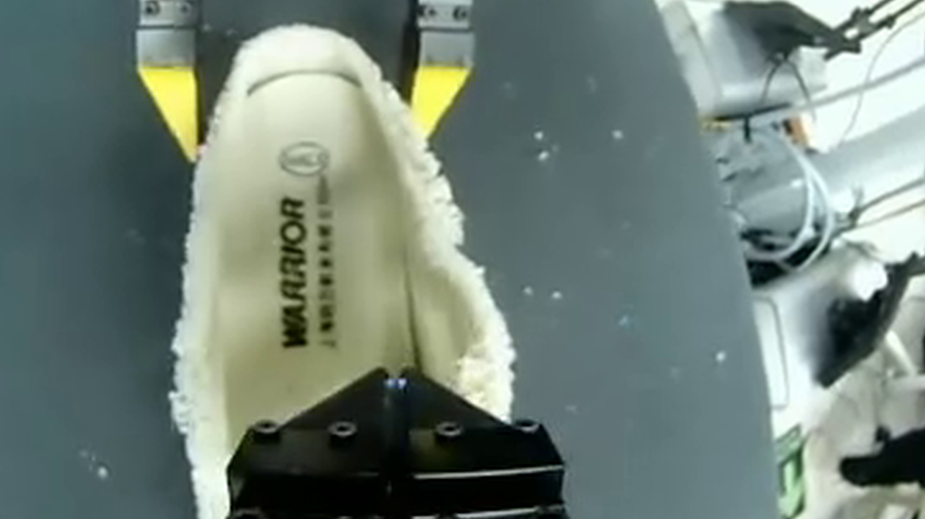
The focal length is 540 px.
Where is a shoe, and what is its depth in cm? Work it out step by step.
Location: (330, 249)
Edges: (180, 313), (453, 203)
Apparent size = sqrt((453 - 180)**2 + (313 - 203)**2) = 294 px
Actual size ~ 9.1 cm
Depth = focal length * actual size / apparent size = 540 * 9.1 / 294 = 16.7 cm
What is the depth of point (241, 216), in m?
0.173
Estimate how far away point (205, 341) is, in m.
0.153
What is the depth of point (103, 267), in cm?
19.1
